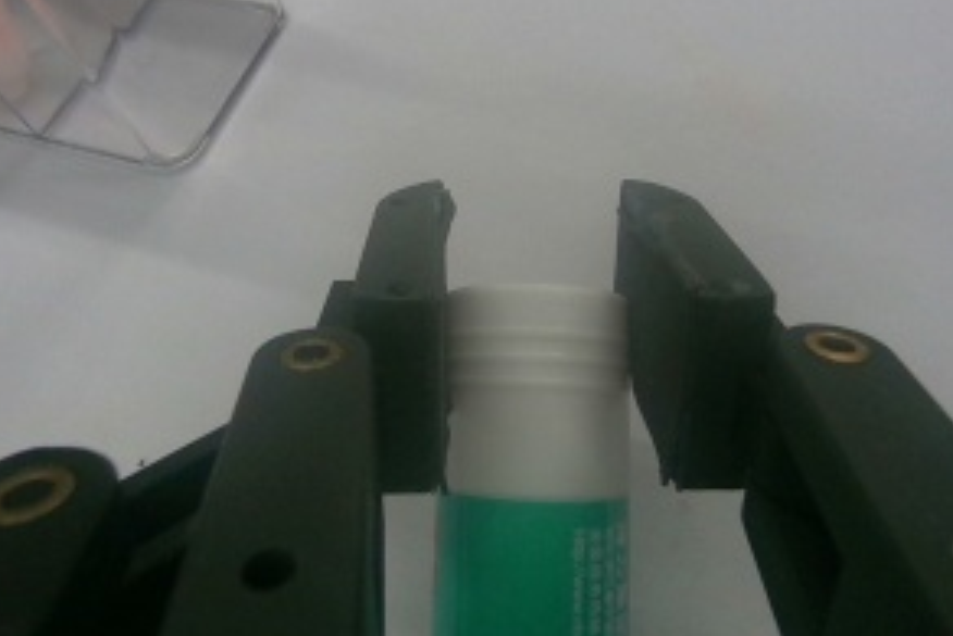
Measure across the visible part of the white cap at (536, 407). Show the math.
Actual size: about 2.6 cm
Edge pixels: (536, 285), (536, 497)
Size in the image = 497 - 285 = 212 px
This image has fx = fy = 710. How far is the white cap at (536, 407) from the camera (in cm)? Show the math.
Depth = focal length * actual size / size in the image = 710 * 2.6 / 212 = 8.7 cm
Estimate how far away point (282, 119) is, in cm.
17.7
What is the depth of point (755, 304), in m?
0.075
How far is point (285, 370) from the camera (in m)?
0.070
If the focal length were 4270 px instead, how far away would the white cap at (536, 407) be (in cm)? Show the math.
Depth = focal length * actual size / size in the image = 4270 * 2.6 / 212 = 52.4 cm
